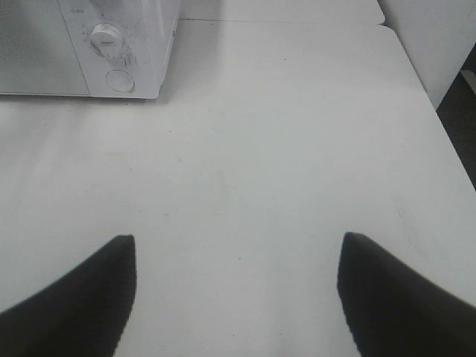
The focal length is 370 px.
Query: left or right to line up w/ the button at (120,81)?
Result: left
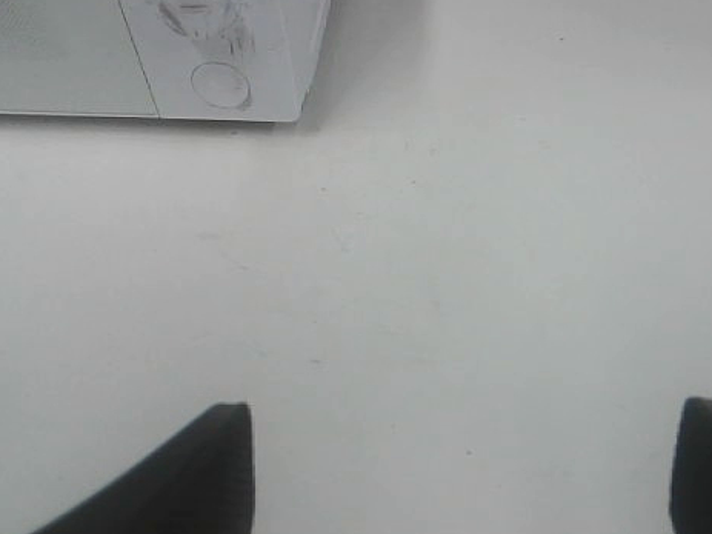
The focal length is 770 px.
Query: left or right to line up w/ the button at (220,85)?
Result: left
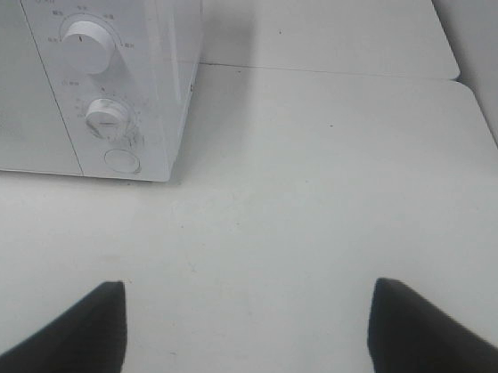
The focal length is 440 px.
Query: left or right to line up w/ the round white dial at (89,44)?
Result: left
